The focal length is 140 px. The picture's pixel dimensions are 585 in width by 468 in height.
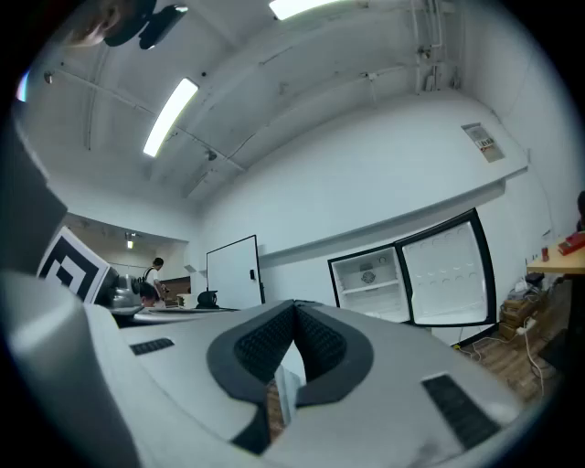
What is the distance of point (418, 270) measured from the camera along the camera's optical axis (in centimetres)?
50.1

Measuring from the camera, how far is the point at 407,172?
1.06m

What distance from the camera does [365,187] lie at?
1.25 metres

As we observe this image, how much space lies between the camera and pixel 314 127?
1.75m

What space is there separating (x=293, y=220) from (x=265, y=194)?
67.0cm

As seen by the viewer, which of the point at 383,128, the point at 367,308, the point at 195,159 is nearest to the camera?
the point at 367,308

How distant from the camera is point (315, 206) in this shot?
148.9 centimetres

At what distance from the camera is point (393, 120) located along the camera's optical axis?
3.862ft

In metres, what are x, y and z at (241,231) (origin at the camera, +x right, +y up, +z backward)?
(-0.786, 0.011, -2.028)

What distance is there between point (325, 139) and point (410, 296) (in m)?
1.90

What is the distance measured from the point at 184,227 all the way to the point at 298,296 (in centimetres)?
293.3

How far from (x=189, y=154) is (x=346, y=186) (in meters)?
2.68

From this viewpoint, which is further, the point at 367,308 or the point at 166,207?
the point at 166,207

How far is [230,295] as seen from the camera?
169.2cm

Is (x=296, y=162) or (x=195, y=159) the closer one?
(x=296, y=162)

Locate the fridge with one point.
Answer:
[371,285]

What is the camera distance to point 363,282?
87.2cm

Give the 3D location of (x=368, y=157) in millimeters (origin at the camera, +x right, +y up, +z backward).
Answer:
(817, 811, -1281)
